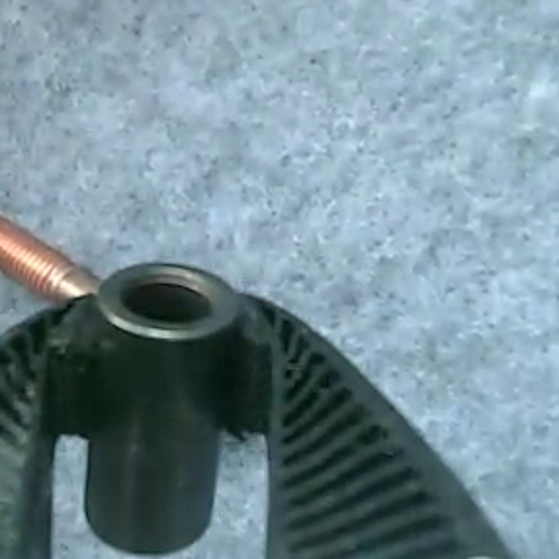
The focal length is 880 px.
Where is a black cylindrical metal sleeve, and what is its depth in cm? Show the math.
Location: (147, 294)
Edge pixels: (137, 553), (173, 264)
Apparent size = sqrt((173 - 137)^2 + (553 - 264)^2) = 291 px
True size ≈ 3.9 cm
Distance from the camera = focal length * true size / apparent size = 880 * 3.9 / 291 = 11.8 cm
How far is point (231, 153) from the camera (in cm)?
18.0
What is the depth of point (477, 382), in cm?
15.5
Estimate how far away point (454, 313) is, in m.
0.159
